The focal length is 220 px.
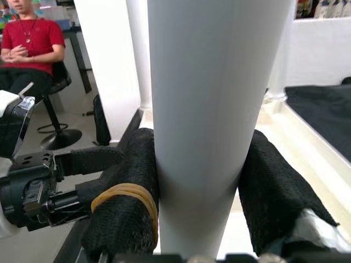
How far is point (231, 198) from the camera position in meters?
0.082

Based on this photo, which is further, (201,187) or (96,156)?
(96,156)

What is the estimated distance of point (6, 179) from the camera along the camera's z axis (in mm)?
191

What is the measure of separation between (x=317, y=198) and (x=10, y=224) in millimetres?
229

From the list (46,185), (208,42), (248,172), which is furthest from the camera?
(46,185)

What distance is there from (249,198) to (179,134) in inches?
1.29

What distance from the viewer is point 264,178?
2.57 inches

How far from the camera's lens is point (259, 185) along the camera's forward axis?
0.067m

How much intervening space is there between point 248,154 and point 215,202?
2.0cm

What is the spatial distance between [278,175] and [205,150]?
0.022 m

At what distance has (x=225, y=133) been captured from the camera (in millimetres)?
60

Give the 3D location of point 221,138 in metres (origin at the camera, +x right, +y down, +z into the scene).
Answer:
(0.013, 0.003, 0.060)

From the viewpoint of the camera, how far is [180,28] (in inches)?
2.16

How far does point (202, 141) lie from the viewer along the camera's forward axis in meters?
0.061

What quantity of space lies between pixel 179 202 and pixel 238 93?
1.68 inches

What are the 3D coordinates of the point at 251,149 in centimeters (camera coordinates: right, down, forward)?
(2.7, 0.7, 7.8)

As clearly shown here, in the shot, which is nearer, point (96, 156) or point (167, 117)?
point (167, 117)

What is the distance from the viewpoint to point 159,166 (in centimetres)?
7.3

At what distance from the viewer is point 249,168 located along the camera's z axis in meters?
0.075

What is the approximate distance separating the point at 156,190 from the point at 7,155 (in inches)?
7.97

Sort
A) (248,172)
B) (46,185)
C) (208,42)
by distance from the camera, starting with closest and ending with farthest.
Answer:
(208,42) → (248,172) → (46,185)

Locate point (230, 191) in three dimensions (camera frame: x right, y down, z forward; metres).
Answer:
(0.019, 0.022, 0.077)

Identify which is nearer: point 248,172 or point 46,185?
point 248,172
